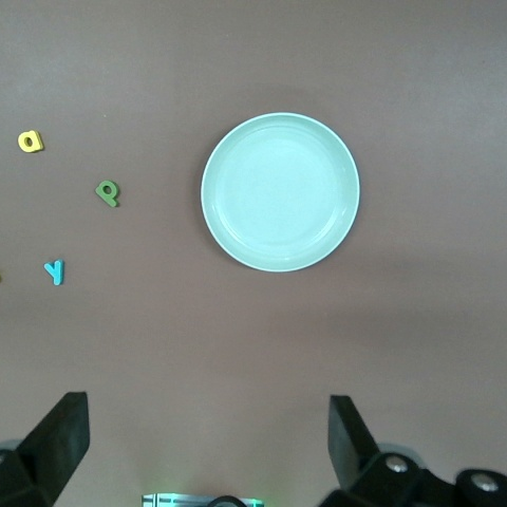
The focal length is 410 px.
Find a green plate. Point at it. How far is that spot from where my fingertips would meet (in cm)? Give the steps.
Where the fingertips would meet: pixel (212, 403), depth ≈ 16.4 cm
Green plate: pixel (280, 192), depth ≈ 53.0 cm
Ahead = object depth - fingertip depth = 53.0 - 16.4 = 36.6 cm
Right of the fingertips ≈ 6.4 cm
Down from the fingertips ≈ -14.1 cm
Total distance = sqrt(ahead^2 + right^2 + down^2) = sqrt(36.6^2 + 6.4^2 + (-14.1)^2) = 39.7 cm
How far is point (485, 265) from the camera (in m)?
0.56
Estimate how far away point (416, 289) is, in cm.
56.9
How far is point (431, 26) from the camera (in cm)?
48.7
